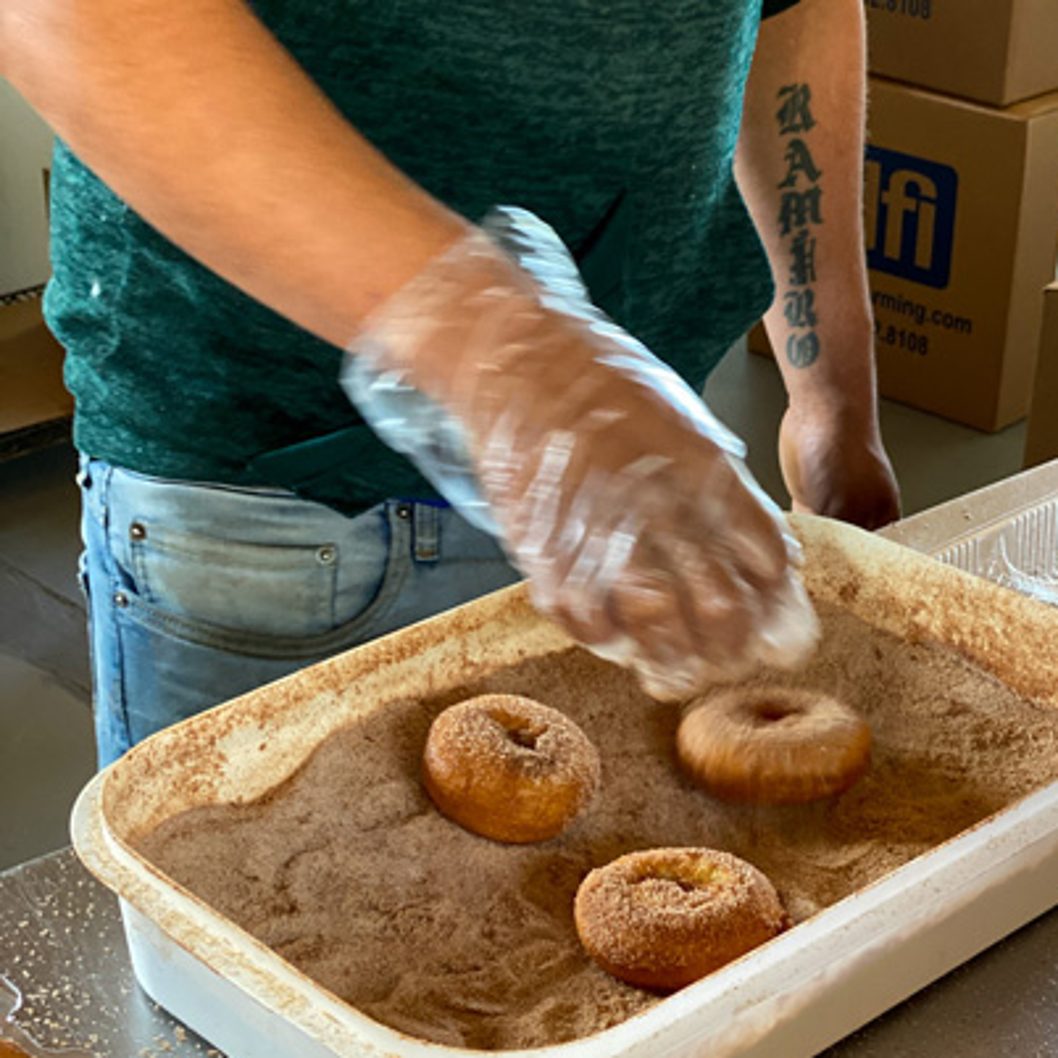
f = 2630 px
From one end to the other, the donut in tray at 675,914 is roughly 0.09m.
A string stretched from the cardboard box at 961,246 to the blue jeans at 248,590 would measure 1.55m.
